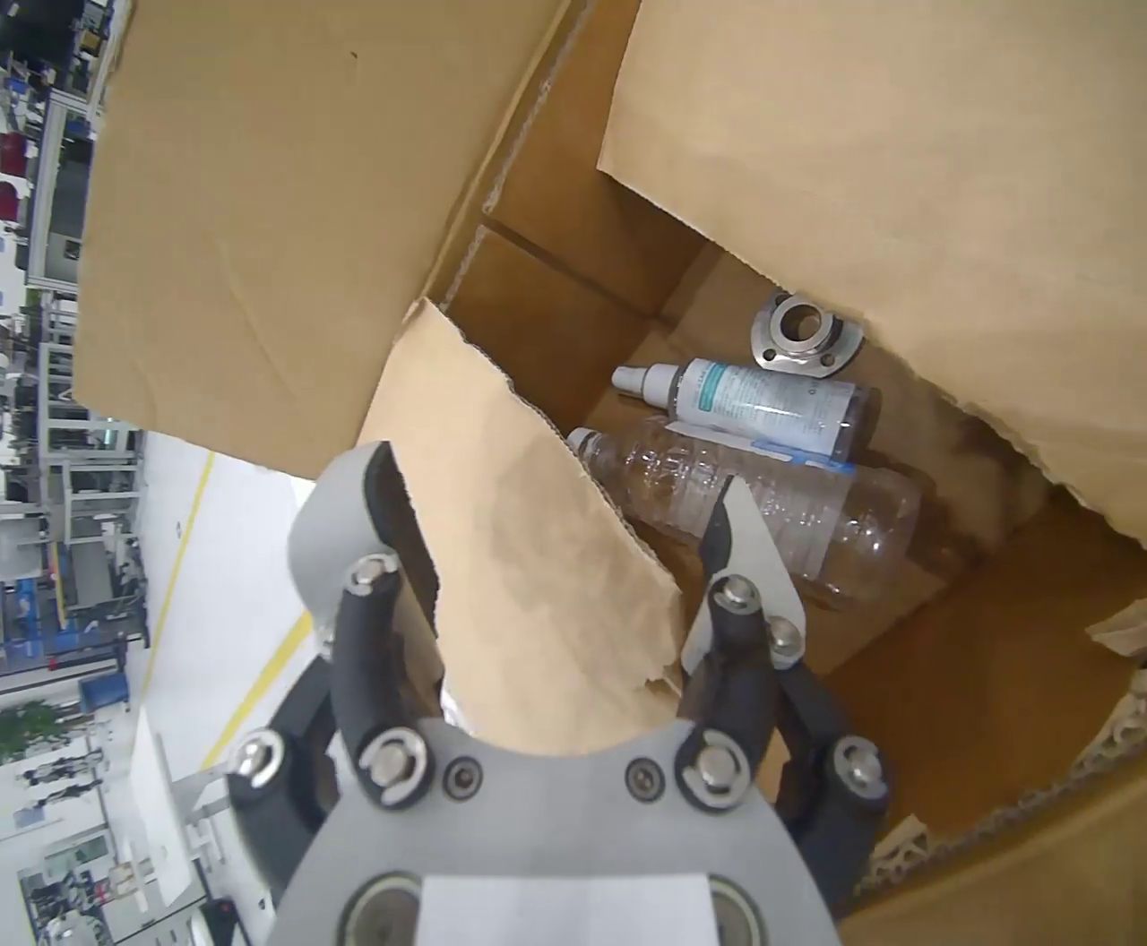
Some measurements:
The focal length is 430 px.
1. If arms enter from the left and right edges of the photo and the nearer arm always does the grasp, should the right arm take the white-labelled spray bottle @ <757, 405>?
Yes.
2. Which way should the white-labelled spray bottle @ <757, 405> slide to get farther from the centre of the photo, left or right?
Right.
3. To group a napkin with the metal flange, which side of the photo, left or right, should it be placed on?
Right.
